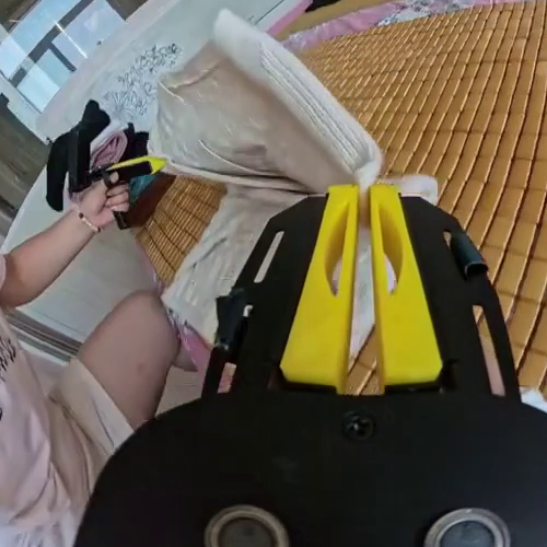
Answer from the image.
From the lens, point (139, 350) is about 26 in away.
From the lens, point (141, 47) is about 45 in away.
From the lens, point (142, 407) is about 24 in away.
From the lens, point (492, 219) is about 11 in away.
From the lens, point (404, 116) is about 17 in away.
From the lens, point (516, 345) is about 9 in away.
